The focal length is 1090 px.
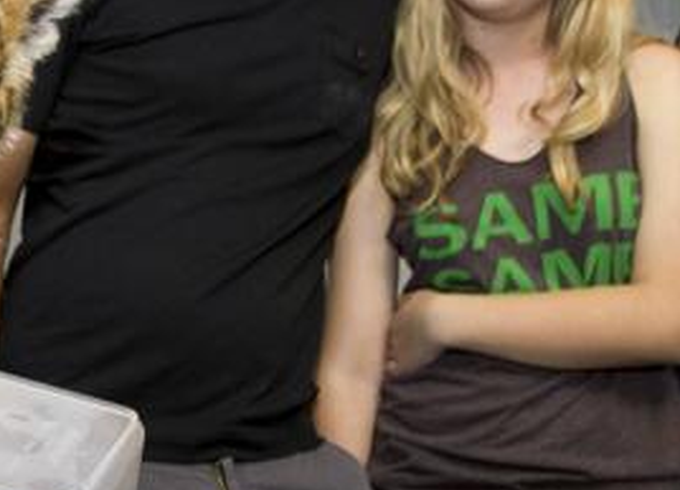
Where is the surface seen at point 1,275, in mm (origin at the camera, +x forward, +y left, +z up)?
(1244, 394, -36)

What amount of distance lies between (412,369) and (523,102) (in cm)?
35

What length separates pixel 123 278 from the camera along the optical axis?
1.18 meters

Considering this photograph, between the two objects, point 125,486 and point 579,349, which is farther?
point 579,349

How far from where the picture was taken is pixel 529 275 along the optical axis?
4.23 feet

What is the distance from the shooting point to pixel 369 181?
1.32 m

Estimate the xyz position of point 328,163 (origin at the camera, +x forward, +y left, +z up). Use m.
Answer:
(1.29, 0.01, 0.10)

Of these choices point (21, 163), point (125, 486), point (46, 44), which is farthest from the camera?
point (21, 163)

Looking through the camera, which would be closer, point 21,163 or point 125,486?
point 125,486

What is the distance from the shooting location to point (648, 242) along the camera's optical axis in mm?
1269

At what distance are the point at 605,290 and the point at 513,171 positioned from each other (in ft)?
0.56

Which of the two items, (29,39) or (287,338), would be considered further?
(287,338)

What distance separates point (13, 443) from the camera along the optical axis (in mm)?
714

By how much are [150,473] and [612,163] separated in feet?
2.06

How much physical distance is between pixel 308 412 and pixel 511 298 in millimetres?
272

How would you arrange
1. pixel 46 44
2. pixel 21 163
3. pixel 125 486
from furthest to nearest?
pixel 21 163 > pixel 46 44 > pixel 125 486

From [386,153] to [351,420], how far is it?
33 cm

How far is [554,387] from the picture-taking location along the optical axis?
1.31 meters

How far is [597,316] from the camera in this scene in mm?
1229

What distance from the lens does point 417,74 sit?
129cm

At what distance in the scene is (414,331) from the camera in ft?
4.25

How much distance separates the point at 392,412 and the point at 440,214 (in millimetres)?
260

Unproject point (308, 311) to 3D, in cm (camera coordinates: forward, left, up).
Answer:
(128, 4, -8)
